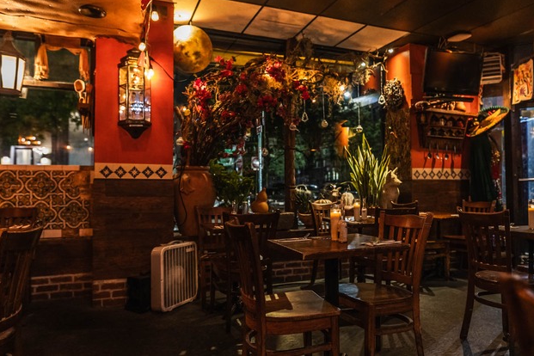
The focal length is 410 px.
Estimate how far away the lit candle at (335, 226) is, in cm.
294.3
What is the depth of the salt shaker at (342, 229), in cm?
287.5
